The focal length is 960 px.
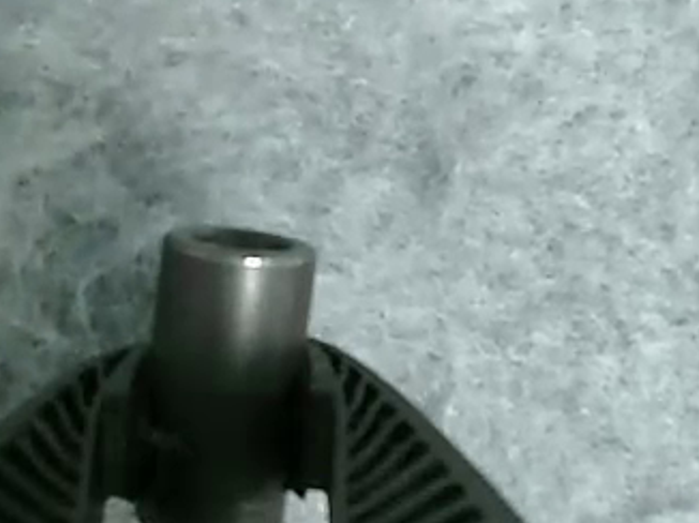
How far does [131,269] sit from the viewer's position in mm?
163

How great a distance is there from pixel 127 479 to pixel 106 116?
0.077 m

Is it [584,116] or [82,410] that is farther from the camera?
[584,116]

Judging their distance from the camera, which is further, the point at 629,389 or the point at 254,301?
the point at 629,389

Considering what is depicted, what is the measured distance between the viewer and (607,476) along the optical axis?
17.0cm

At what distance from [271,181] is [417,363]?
4.1cm

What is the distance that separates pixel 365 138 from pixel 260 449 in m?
0.075

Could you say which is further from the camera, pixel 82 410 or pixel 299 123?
pixel 299 123

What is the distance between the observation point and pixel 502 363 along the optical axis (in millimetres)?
172

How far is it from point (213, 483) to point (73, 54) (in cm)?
9.0

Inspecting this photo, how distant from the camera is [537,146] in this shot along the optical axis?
0.609ft

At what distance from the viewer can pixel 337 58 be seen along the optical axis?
0.182 meters

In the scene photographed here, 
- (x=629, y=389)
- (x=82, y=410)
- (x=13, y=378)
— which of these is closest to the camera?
(x=82, y=410)

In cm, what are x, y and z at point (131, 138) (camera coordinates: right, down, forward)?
(-3.9, -2.2, 17.0)

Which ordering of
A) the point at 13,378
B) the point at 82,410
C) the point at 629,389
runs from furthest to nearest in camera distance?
1. the point at 629,389
2. the point at 13,378
3. the point at 82,410

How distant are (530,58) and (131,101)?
0.078 m

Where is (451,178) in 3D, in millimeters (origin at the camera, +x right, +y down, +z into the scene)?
(19, -15, 180)

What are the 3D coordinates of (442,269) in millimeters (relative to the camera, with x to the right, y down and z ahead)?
(17, 1, 174)

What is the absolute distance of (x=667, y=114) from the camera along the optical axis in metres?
0.193

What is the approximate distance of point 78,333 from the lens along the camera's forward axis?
0.159m

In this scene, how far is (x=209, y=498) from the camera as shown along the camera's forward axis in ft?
0.393

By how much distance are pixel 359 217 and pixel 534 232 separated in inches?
1.29

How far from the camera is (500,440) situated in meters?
0.168
